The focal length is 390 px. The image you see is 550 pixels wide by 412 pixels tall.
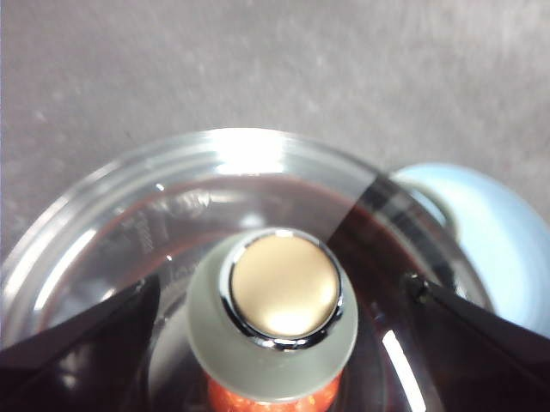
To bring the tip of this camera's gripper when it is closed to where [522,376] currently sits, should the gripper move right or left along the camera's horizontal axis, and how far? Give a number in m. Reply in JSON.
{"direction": "right", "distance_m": 0.048}

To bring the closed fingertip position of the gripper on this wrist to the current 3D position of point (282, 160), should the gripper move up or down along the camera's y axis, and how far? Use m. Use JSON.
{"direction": "up", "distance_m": 0.057}

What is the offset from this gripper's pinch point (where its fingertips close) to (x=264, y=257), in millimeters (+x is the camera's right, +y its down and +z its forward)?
(-6, -8, 10)

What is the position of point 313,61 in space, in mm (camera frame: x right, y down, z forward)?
(42, -194, 520)

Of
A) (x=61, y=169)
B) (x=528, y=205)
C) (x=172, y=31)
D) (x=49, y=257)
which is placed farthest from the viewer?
(x=172, y=31)

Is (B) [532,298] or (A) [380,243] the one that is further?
(B) [532,298]

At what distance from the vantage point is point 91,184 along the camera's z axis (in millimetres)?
218

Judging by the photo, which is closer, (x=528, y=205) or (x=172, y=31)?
(x=528, y=205)

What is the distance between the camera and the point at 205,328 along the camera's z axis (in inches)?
5.87

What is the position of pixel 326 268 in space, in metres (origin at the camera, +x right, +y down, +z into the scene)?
(0.017, 0.023, 0.144)

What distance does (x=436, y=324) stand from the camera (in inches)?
4.34

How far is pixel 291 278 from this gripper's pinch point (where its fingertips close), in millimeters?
8

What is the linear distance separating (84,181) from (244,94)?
278 millimetres

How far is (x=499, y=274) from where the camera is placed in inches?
14.99

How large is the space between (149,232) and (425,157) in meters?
0.34

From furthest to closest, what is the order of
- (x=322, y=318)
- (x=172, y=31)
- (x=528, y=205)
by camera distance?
1. (x=172, y=31)
2. (x=528, y=205)
3. (x=322, y=318)

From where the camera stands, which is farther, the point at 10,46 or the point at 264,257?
the point at 10,46

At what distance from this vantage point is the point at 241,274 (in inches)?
5.45

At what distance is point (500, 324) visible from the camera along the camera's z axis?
0.09 meters

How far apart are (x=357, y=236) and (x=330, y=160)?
5.4 centimetres

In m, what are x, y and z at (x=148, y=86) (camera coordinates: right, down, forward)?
(-0.150, -0.136, 0.443)

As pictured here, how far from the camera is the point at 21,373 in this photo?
0.237ft

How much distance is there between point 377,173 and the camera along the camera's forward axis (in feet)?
0.85

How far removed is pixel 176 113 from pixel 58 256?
258mm

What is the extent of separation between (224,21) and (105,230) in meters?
0.41

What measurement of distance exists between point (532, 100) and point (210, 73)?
1.439 feet

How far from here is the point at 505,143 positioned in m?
0.49
